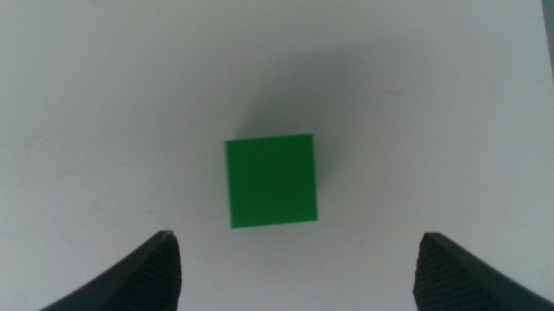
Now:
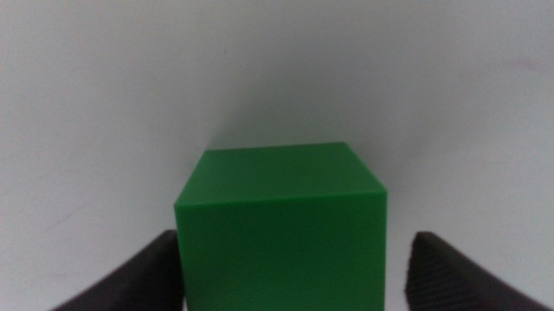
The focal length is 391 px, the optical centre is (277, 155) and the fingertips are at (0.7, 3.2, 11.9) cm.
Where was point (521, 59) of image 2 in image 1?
[391, 89]
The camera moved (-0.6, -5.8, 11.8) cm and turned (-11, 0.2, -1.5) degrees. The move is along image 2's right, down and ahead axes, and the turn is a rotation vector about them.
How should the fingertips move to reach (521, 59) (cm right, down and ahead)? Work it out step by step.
In image 1: (391, 89)
Lens distortion: small
Corrected for the turn = (391, 89) rotated by (11, -0.2, 1.5) degrees = (398, 12)
Disparity in x = 398 - 521 = -123 px
Pixels from centre = 398 - 277 = 121 px
Depth = (focal length * move right - pixels from centre * move ahead) / disparity = (391 * (-0.6) - 121 * 11.8) / (-123) = (-234.6 - 1427.8) / (-123) = -1662.4 / (-123) = 13.5 cm
Right of the camera = (x - centre x) * depth / focal length = (521 - 277) * 13.5 / 391 = 8.4 cm
Down from the camera = (y - centre y) * depth / focal length = (59 - 155) * 13.5 / 391 = -3.3 cm
From the fingertips = (right, down, depth) - fingertips = (8.4, -3.3, 13.5) - (0.7, 3.2, 11.9) = (7.7, -6.5, 1.6) cm
Between the fingers? no
